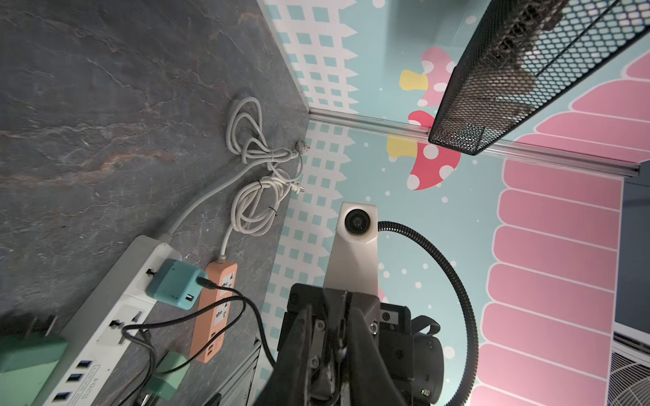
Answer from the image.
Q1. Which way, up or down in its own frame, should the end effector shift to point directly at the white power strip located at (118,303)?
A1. down

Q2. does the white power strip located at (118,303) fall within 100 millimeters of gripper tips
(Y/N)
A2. N

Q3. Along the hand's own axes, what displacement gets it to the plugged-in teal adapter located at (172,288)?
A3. 167 millimeters to the left, then 104 millimeters down, then 114 millimeters forward

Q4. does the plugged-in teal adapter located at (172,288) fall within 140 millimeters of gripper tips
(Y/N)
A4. N

